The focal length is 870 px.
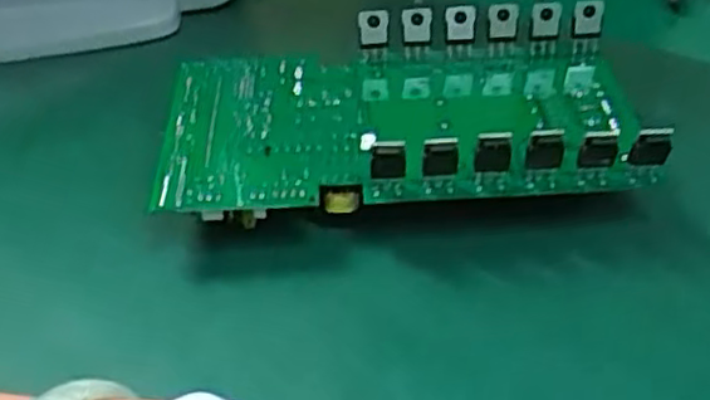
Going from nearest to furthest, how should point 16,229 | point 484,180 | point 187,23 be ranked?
1. point 484,180
2. point 16,229
3. point 187,23

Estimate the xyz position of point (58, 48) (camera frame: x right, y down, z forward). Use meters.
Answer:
(-0.202, -0.103, 0.591)

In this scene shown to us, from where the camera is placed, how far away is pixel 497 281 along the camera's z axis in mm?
374

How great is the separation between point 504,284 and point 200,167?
0.490 feet

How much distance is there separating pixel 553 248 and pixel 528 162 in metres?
0.040

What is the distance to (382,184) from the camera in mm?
387

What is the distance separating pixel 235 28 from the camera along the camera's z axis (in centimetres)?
62.9

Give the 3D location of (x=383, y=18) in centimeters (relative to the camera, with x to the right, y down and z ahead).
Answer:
(1.5, -9.7, 46.1)

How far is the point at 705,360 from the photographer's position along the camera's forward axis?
13.34 inches

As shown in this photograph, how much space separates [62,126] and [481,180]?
0.889ft

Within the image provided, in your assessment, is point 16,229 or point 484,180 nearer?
point 484,180

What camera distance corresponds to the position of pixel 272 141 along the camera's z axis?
416 mm

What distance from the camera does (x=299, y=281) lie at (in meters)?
0.393

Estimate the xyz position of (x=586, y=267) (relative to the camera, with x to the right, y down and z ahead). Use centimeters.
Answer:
(10.0, 2.9, 37.4)

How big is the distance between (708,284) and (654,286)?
0.025m

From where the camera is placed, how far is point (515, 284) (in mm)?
371

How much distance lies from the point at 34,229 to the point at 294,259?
14.4 centimetres

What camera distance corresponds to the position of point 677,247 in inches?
15.09

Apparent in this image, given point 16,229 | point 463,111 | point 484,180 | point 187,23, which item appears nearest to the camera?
point 484,180

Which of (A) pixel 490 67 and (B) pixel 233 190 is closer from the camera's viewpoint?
(B) pixel 233 190

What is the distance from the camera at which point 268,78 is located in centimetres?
46.1

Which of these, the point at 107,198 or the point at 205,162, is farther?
the point at 107,198

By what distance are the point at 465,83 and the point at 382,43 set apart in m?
0.054
